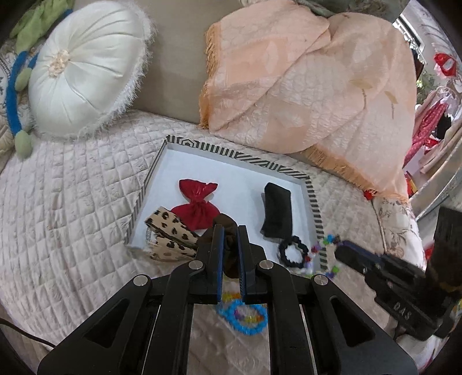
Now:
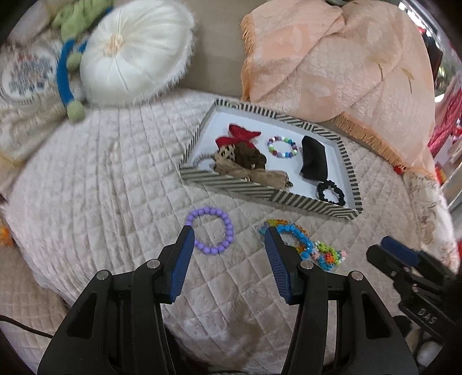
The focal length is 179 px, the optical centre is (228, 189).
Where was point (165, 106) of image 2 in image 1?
[112, 141]
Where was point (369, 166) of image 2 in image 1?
[338, 202]
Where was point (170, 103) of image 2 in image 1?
[118, 136]
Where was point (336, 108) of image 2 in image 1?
[307, 140]
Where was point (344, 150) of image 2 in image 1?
[312, 190]
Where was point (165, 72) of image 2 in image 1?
[111, 100]
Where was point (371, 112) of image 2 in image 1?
[346, 144]
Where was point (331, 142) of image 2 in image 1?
[298, 181]
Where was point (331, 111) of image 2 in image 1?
[302, 143]
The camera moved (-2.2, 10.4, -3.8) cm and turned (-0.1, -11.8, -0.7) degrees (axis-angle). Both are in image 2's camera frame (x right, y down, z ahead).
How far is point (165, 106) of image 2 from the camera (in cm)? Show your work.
In image 1: (112, 141)
Lens distortion: too large to triangulate
Depth by eye ≈ 40.7 cm
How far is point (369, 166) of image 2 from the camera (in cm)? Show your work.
In image 1: (338, 202)
Lens distortion: too large to triangulate
Depth by eye ≈ 40.0 cm
